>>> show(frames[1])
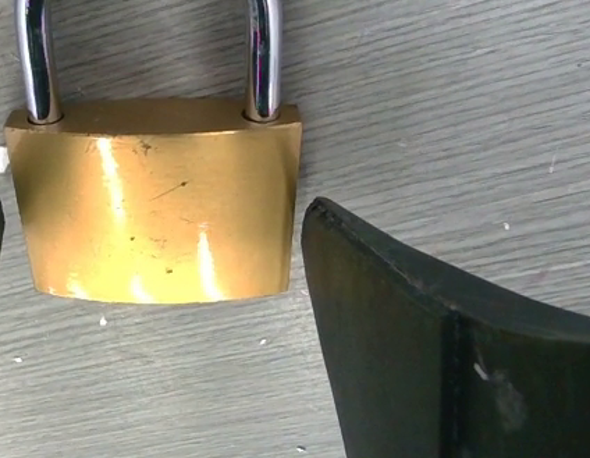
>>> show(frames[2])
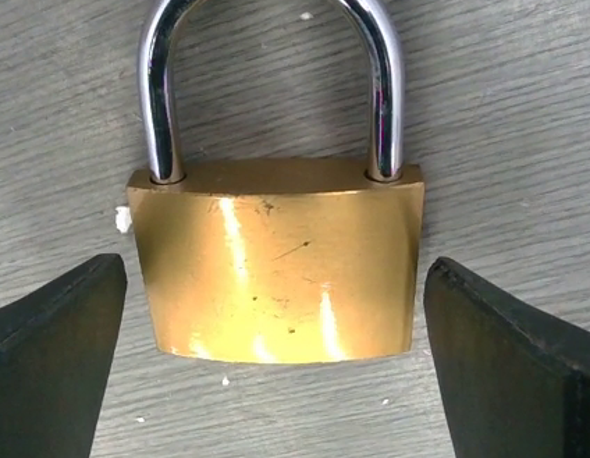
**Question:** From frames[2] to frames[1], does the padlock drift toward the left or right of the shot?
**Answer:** Left.

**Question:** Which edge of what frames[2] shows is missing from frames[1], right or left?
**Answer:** Left.

